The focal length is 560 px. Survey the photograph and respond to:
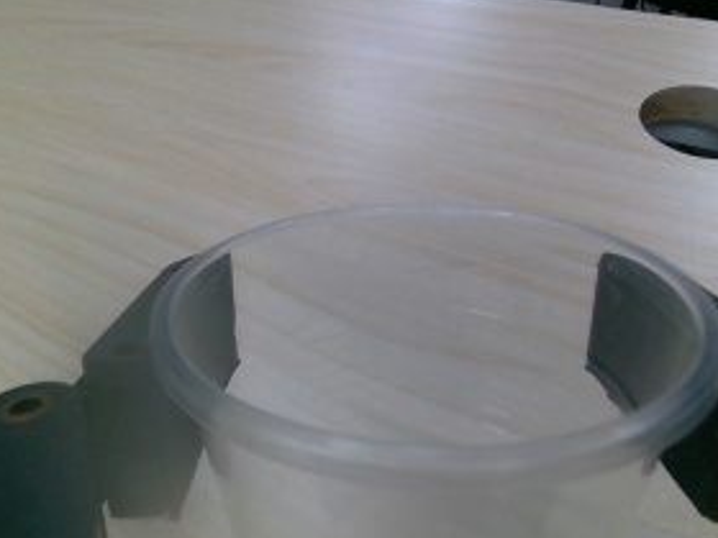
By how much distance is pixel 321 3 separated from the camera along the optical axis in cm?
33.2

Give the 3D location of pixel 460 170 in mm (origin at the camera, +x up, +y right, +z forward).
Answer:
(40, 41, 227)

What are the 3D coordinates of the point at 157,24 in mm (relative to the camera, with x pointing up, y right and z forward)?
(150, -123, 335)

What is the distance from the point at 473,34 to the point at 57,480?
293 millimetres

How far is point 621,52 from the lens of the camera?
268 millimetres

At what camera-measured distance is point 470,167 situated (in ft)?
0.744

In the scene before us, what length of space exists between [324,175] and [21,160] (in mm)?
147

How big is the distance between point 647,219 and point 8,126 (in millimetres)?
298

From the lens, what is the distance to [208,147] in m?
0.254

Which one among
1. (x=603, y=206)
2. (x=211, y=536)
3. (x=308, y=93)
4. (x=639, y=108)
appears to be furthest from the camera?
(x=308, y=93)

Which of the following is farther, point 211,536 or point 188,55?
point 188,55

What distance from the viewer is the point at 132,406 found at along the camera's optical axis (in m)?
0.076

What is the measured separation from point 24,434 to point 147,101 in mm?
254

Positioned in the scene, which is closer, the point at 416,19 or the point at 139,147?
the point at 139,147

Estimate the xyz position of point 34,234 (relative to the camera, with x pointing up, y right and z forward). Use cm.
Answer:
(1.4, -13.3, 22.8)

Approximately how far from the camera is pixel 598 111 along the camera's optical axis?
0.791 ft

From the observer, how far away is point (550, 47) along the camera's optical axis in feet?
0.909

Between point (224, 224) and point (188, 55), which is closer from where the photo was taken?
point (224, 224)

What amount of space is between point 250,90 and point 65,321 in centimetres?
14.5

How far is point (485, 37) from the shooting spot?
29.0cm

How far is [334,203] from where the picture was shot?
223 millimetres

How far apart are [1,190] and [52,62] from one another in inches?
4.40

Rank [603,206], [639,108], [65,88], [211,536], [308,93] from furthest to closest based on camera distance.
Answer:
[65,88]
[308,93]
[639,108]
[603,206]
[211,536]
